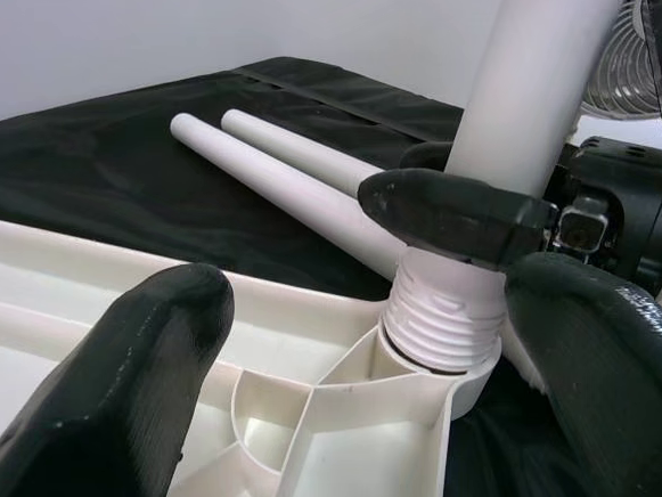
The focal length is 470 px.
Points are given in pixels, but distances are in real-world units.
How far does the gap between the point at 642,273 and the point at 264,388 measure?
0.484 ft

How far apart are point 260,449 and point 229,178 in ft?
0.837

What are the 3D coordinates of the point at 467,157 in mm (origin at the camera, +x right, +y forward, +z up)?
(50, 169, 33)

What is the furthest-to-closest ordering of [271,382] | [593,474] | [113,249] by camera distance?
[113,249]
[271,382]
[593,474]

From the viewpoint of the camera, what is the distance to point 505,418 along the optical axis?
0.220 metres

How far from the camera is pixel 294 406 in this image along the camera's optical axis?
0.197m

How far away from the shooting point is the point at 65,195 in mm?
351

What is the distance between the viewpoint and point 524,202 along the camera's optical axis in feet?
0.471

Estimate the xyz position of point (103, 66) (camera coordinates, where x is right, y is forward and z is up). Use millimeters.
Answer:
(-230, 458, 183)

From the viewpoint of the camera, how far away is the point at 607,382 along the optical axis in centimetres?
6.9

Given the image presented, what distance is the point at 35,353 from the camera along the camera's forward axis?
0.223m

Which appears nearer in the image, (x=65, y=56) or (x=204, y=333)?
(x=204, y=333)

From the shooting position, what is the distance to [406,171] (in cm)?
16.6

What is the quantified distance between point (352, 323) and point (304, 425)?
0.192 ft

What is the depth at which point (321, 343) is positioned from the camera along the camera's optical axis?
0.776 ft

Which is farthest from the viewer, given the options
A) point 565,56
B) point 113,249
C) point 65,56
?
point 65,56

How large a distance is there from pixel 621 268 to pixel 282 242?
214 mm

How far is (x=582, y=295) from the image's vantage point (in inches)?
3.00

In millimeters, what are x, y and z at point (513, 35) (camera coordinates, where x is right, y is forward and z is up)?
(60, 151, 70)

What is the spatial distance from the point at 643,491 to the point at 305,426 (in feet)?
0.479

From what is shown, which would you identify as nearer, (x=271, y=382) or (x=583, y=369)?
(x=583, y=369)

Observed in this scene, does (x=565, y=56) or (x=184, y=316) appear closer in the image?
(x=184, y=316)

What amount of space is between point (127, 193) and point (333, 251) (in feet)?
0.572
